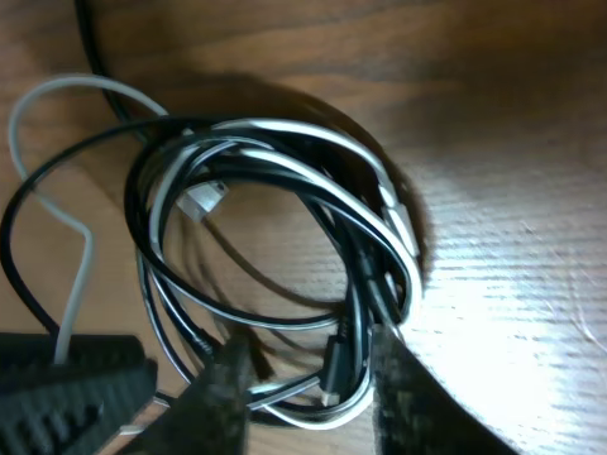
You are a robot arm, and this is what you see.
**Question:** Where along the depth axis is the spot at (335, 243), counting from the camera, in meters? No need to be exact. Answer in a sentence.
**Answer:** In camera coordinates, the spot at (335, 243) has a depth of 0.14 m.

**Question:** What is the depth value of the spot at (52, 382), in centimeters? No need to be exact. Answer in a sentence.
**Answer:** The depth of the spot at (52, 382) is 10 cm.

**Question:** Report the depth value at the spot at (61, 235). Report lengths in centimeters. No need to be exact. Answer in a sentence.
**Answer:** Seen from the camera, the spot at (61, 235) lies at a depth of 23 cm.

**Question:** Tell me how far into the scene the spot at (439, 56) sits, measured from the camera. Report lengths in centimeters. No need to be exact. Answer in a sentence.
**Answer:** Looking through the camera, the spot at (439, 56) is about 12 cm away.

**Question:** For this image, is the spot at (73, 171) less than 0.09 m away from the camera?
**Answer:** No.

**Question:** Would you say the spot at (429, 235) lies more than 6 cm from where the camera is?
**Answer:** Yes.

